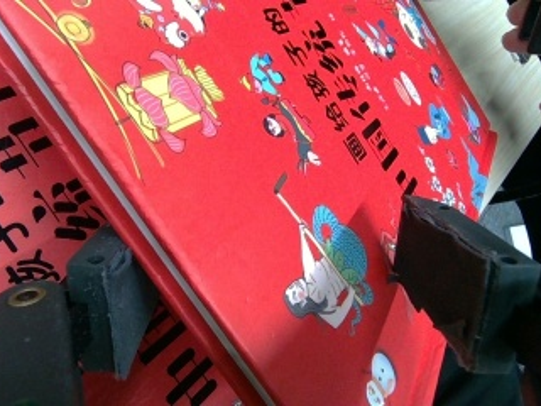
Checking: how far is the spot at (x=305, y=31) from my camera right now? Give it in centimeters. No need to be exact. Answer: 14
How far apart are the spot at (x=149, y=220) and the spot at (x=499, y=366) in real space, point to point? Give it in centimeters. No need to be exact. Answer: 7
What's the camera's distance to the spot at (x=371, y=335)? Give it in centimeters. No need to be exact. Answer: 9
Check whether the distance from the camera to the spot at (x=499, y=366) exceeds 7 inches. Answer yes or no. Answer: No.
